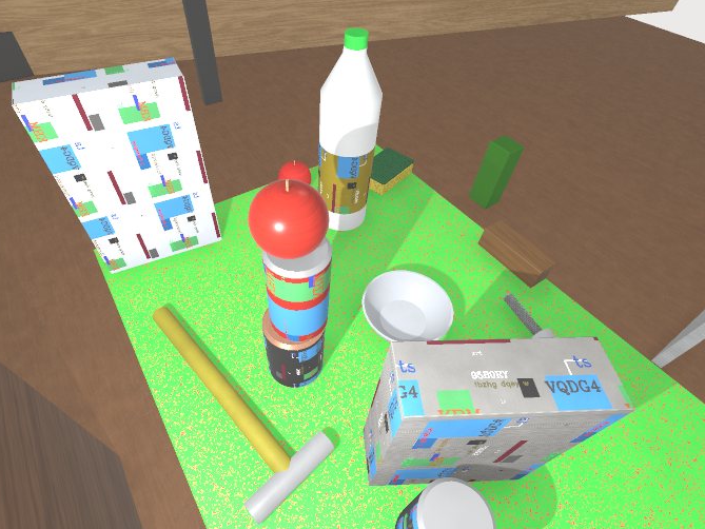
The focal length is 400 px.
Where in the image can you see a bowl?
[407,307]

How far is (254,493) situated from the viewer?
1.396ft

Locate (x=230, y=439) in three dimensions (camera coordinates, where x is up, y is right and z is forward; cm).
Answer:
(-21.0, -14.7, 47.6)

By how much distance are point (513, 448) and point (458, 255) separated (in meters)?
0.377

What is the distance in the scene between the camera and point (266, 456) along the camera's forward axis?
448mm

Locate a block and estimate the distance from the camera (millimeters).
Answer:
(516, 253), 663 millimeters

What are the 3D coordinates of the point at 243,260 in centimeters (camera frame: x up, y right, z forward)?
(0.6, -18.0, 65.6)

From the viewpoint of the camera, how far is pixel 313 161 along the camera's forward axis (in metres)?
2.140

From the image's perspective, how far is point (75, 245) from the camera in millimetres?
1637

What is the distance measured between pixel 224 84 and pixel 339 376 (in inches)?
102.33

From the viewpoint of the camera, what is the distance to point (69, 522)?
66.2 cm

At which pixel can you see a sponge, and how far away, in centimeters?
(389, 170), 79.4 centimeters

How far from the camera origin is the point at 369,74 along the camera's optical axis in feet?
1.760

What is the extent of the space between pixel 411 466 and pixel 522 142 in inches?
93.92

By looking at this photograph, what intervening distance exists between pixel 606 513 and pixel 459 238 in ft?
1.397

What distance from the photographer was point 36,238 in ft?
5.383

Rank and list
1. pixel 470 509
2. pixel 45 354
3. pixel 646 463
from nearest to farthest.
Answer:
pixel 470 509
pixel 646 463
pixel 45 354

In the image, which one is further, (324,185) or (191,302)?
(324,185)

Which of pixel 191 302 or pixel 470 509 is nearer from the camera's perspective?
pixel 470 509

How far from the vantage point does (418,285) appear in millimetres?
622
